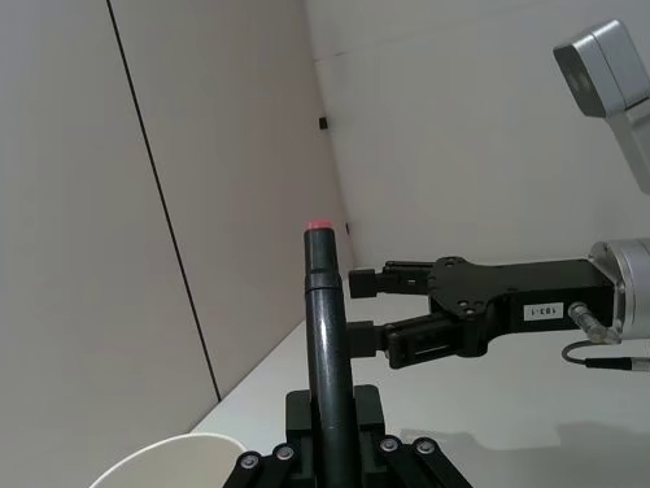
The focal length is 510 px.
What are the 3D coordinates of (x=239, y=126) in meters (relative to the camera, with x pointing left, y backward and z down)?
(0.101, -0.596, -0.138)

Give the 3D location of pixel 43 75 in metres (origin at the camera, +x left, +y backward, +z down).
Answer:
(0.210, -0.372, -0.126)

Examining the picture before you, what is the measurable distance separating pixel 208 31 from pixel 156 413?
39.5 cm

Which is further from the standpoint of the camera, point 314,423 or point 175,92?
point 175,92

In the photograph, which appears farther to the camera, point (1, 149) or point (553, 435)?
point (553, 435)

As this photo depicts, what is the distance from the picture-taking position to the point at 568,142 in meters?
0.670

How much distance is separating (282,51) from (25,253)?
0.459 meters

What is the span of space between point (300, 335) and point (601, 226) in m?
0.431

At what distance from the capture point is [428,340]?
27.2 cm

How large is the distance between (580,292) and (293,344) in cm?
42.9

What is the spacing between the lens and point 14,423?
1.133 ft

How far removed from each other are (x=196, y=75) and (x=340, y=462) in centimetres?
47.4

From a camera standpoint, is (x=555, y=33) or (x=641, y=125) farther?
(x=555, y=33)

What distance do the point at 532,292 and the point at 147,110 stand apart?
366 millimetres

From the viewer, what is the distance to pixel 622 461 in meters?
0.378

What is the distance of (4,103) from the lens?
13.59 inches

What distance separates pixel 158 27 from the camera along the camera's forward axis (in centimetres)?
48.0

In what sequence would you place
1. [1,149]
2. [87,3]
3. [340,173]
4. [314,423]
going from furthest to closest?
1. [340,173]
2. [87,3]
3. [1,149]
4. [314,423]

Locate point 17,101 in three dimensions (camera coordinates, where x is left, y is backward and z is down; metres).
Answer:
(0.219, -0.354, -0.101)

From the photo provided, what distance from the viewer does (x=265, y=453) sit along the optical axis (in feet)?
1.478

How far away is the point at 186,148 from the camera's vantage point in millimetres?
513

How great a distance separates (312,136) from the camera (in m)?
0.763

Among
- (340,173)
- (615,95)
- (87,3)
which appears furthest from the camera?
(340,173)
